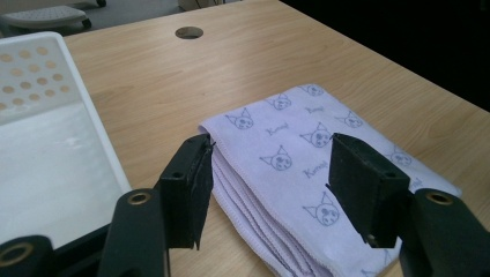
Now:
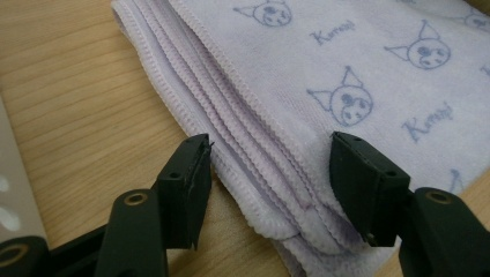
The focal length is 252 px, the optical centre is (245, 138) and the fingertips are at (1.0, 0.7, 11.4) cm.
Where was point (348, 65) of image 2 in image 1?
[324, 190]
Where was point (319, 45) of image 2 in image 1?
[308, 178]
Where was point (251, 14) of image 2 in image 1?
[269, 162]
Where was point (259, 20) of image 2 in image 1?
[274, 166]
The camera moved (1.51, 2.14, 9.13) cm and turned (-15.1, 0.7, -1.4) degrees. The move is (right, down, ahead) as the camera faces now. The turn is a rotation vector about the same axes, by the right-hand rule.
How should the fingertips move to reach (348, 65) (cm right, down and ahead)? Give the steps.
Same point in image 1: (324, 190)
Lens distortion: small
Without the rotation = (324, 190) rotated by (15.1, -0.7, 1.4) degrees = (319, 125)
Shift in y = 125 − 65 = 60 px
Pixels from centre = 125 − 138 = -13 px
Depth = (focal length × move down − pixels from centre × move ahead) ÷ shift = (252 × 2.14 − (-13) × 9.13) ÷ 60 = (539.28 − (-118.69)) ÷ 60 = 657.97 ÷ 60 = 11.0 cm
Right of the camera = (x − centre x) × depth ÷ focal length = (348 − 245) × 11.0 ÷ 252 = 4.5 cm
Down from the camera = (y − centre y) × depth ÷ focal length = (65 − 138) × 11.0 ÷ 252 = -3.2 cm
Offset = (right, down, depth) − fingertips = (4.5, -3.2, 11.0) − (1.0, 0.7, 11.4) = (3.5, -3.9, -0.4) cm
Between the fingers? no
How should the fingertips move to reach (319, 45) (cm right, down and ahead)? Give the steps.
Same point in image 1: (308, 178)
Lens distortion: small
Without the rotation = (308, 178) rotated by (15.1, -0.7, 1.4) degrees = (304, 113)
Shift in y = 113 − 45 = 68 px
Pixels from centre = 113 − 138 = -25 px
Depth = (focal length × move down − pixels from centre × move ahead) ÷ shift = (252 × 2.14 − (-25) × 9.13) ÷ 68 = (539.28 − (-228.25)) ÷ 68 = 767.53 ÷ 68 = 11.3 cm
Right of the camera = (x − centre x) × depth ÷ focal length = (319 − 245) × 11.3 ÷ 252 = 3.3 cm
Down from the camera = (y − centre y) × depth ÷ focal length = (45 − 138) × 11.3 ÷ 252 = -4.2 cm
Offset = (right, down, depth) − fingertips = (3.3, -4.2, 11.3) − (1.0, 0.7, 11.4) = (2.3, -4.9, -0.1) cm
Between the fingers? no
